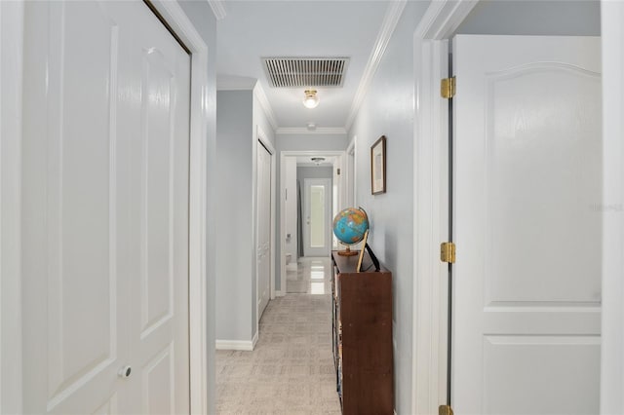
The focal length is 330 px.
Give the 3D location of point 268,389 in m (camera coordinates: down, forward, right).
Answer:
(1.33, 2.44, -0.32)

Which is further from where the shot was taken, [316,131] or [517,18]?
[316,131]

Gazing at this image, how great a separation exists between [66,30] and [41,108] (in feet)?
0.74

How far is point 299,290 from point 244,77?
11.4ft

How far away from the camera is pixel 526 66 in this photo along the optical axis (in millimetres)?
1371

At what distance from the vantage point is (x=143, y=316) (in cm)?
117

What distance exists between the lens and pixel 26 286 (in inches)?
26.7

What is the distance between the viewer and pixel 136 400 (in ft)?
3.70

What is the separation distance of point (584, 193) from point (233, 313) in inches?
110

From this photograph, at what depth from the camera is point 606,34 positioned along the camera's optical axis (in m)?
0.52

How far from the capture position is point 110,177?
0.97 meters

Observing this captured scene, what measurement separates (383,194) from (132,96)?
1.72 meters

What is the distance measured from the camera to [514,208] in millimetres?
1375

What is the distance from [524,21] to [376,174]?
1.27 m

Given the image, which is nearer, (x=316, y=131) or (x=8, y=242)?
(x=8, y=242)

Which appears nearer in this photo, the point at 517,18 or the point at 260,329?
the point at 517,18

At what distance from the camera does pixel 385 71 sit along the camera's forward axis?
2.28m

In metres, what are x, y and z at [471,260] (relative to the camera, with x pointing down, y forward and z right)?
(0.22, 1.40, 0.67)

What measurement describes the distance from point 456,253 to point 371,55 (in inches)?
68.6

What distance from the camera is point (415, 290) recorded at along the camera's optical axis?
5.05 ft

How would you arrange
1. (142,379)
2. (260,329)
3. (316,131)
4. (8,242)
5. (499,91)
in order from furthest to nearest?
(316,131) > (260,329) > (499,91) > (142,379) > (8,242)

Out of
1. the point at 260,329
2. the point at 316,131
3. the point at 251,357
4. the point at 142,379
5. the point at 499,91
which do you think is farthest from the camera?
the point at 316,131

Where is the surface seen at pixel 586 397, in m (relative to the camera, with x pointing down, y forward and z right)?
(0.78, 1.36, 1.12)
